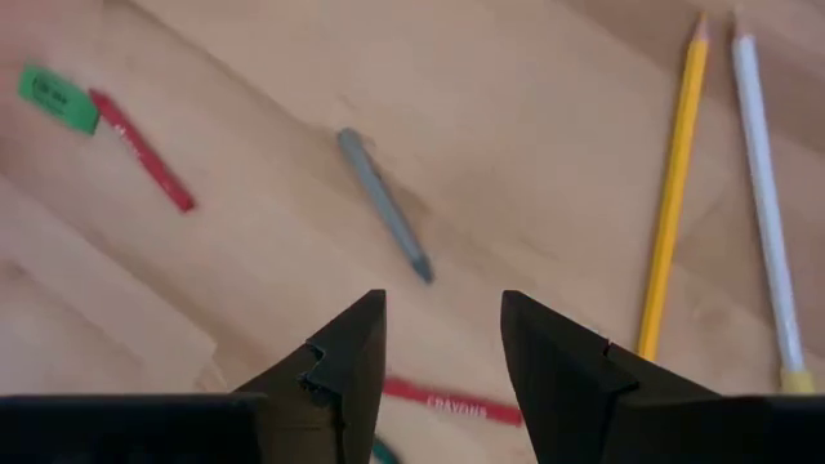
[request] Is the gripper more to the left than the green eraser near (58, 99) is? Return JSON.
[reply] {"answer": false}
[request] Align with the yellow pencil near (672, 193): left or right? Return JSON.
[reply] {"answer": "right"}
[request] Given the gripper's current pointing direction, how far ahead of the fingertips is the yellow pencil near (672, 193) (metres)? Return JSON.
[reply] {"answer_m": 0.085}
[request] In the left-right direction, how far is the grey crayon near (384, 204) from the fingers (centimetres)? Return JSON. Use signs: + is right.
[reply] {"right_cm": -2.3}
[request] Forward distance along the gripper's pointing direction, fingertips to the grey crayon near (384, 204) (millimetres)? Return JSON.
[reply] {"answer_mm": 109}
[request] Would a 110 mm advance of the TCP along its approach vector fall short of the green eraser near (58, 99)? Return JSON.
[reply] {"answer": true}
